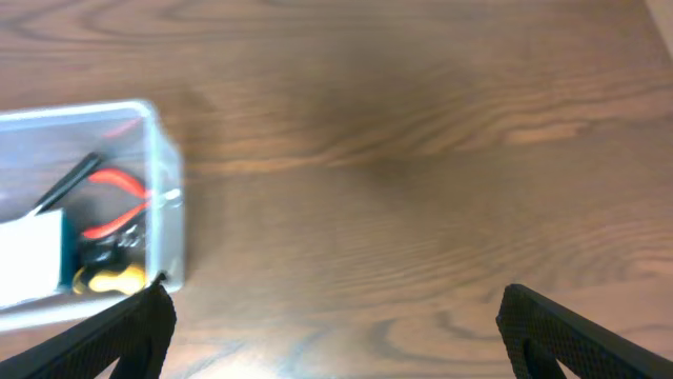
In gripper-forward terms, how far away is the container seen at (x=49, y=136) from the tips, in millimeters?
257
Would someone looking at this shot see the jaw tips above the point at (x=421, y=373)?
yes
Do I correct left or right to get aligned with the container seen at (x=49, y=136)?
left
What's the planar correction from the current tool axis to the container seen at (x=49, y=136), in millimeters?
left by 287 and down by 23
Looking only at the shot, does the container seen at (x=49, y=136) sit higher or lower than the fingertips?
higher
